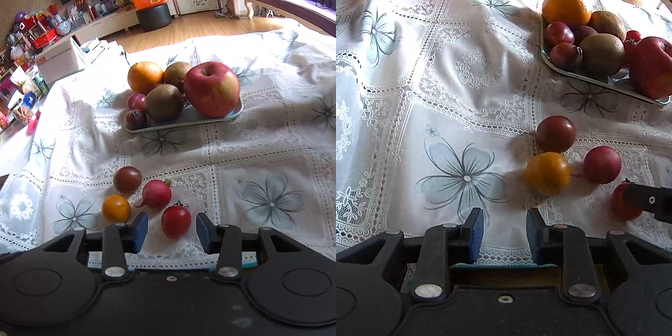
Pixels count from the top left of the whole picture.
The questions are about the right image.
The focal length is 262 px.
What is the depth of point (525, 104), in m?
0.278
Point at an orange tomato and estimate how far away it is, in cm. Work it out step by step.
Position in the image: (547, 173)
Endpoints: (524, 182), (569, 167)
Size in pixels = sqrt((569 - 524)**2 + (182 - 167)**2) = 47 px
Actual size ~ 4.0 cm
Distance from the camera = focal length * actual size / size in pixels = 262 * 4.0 / 47 = 22.3 cm
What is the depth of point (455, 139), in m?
0.225
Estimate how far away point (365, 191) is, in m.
0.174
